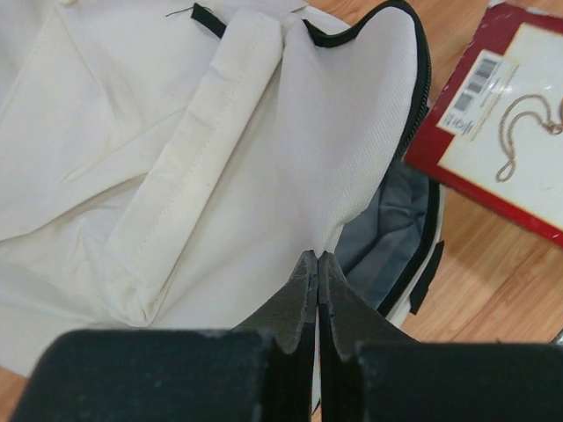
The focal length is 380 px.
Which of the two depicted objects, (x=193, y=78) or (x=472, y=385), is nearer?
(x=472, y=385)

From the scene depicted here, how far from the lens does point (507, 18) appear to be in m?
0.24

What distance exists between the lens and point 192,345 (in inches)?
1.35

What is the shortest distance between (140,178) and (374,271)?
206 millimetres

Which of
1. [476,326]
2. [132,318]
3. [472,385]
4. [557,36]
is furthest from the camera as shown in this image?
[476,326]

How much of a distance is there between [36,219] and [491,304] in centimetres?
39.7

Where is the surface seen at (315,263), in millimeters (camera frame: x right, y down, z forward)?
(12, 18, 129)

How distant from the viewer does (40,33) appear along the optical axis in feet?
1.10

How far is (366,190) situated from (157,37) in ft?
0.91

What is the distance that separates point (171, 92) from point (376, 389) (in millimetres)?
335

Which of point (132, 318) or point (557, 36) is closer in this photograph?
point (557, 36)

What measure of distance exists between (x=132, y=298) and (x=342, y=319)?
0.26 m

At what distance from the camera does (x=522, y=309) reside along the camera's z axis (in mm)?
333

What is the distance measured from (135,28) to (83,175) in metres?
0.13

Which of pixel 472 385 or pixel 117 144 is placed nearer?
pixel 472 385

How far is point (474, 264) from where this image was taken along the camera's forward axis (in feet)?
1.12

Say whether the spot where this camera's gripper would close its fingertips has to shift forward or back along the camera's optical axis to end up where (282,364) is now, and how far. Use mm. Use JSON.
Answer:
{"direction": "back", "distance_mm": 106}

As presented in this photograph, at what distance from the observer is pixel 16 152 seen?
328 mm

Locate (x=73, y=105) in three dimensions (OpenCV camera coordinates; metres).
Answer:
(-0.172, -0.088, 0.335)

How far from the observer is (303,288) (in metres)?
0.10

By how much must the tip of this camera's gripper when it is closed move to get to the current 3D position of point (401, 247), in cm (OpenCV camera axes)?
(8.7, 1.2, 16.4)

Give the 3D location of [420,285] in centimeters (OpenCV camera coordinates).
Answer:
(11.7, 6.3, 31.0)

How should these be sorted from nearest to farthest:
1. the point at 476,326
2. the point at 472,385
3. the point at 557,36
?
1. the point at 472,385
2. the point at 557,36
3. the point at 476,326

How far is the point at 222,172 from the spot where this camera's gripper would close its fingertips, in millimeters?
185

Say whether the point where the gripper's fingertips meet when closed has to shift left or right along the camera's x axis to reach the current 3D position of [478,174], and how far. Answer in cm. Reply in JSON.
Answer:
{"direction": "right", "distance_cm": 11.9}

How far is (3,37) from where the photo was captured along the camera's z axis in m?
0.33

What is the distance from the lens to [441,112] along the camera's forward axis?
0.863 feet
